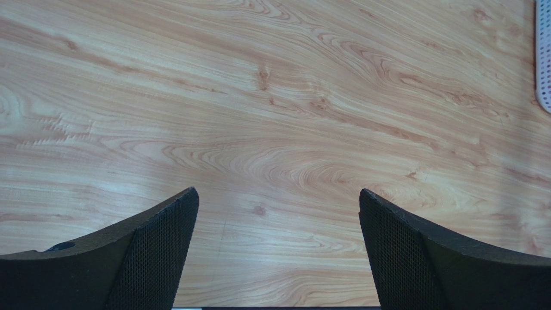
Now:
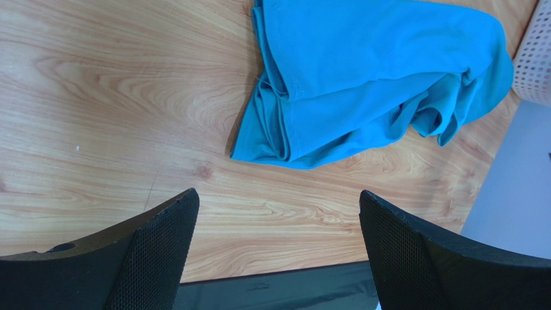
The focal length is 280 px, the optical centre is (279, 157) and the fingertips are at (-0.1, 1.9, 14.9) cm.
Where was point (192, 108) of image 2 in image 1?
[246, 166]
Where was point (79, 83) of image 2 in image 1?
[182, 158]
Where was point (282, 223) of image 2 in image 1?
[332, 256]
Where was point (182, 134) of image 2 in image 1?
[242, 184]
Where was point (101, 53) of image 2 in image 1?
[193, 140]
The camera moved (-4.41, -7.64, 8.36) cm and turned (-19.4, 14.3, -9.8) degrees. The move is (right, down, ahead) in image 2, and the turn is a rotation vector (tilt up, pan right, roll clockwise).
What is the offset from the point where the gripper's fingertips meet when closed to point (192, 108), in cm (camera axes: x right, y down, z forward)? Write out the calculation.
In image 1: (246, 166)
Lens distortion: small
Without the rotation = (246, 166) rotated by (19.4, -14.3, 9.8) degrees = (175, 52)
Shift in y = 52 - 108 = -56 px
Pixels from centre = 52 - 157 = -105 px
Depth = (focal length · move down - pixels from centre · move ahead) / shift = (280 · (-7.64) - (-105) · 8.36) / (-56) = (-2139.2 - (-877.8)) / (-56) = -1261.4 / (-56) = 22.5 cm
Right of the camera = (x - centre x) · depth / focal length = (192 - 279) · 22.5 / 280 = -7.0 cm
Down from the camera = (y - centre y) · depth / focal length = (108 - 157) · 22.5 / 280 = -3.9 cm
Offset = (right, down, depth) - fingertips = (-7.0, -3.9, 22.5) - (-0.1, 1.9, 14.9) = (-6.9, -5.8, 7.6) cm
Is that point where the fingertips would close? no
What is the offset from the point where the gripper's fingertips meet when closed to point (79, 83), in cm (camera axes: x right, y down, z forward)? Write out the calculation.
In image 1: (182, 158)
Lens distortion: small
Without the rotation = (182, 158) rotated by (19.4, -14.3, 9.8) degrees = (93, 25)
Shift in y = 25 - 83 = -58 px
Pixels from centre = 25 - 157 = -132 px
Depth = (focal length · move down - pixels from centre · move ahead) / shift = (280 · (-7.64) - (-132) · 8.36) / (-58) = (-2139.2 - (-1103.52)) / (-58) = -1035.68 / (-58) = 17.9 cm
Right of the camera = (x - centre x) · depth / focal length = (79 - 279) · 17.9 / 280 = -12.8 cm
Down from the camera = (y - centre y) · depth / focal length = (83 - 157) · 17.9 / 280 = -4.7 cm
Offset = (right, down, depth) - fingertips = (-12.8, -4.7, 17.9) - (-0.1, 1.9, 14.9) = (-12.7, -6.6, 3.0) cm
Is that point where the fingertips would close? no
